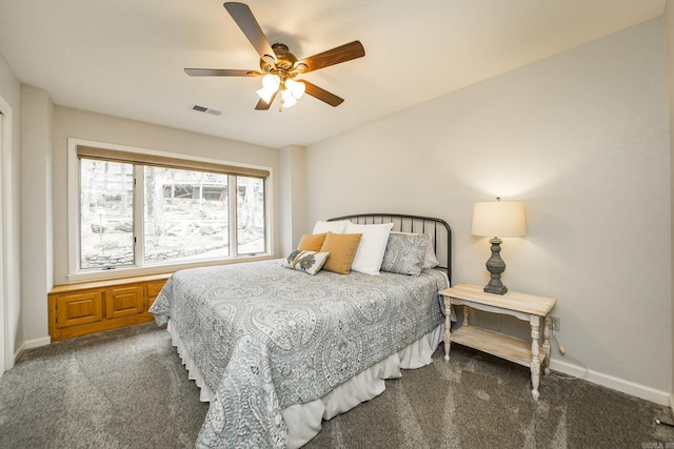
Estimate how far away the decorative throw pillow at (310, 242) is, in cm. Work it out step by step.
Opposite edges: (298, 243), (323, 243)
Actual size ≈ 28.3 cm
Size in the image = 323 - 298 = 25 px
Focal length ≈ 270 px
Distance from the camera = focal length · actual size / size in the image = 270 · 28.3 / 25 = 305.6 cm
